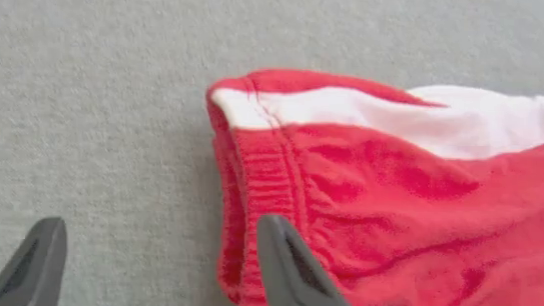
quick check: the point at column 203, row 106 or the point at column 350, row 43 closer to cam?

The point at column 203, row 106

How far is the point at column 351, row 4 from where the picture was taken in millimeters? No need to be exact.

322 mm

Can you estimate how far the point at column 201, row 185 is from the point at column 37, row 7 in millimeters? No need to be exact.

111 mm

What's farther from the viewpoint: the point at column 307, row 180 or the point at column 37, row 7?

The point at column 37, row 7

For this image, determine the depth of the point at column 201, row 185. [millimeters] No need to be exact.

188 mm

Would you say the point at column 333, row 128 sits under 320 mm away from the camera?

Yes

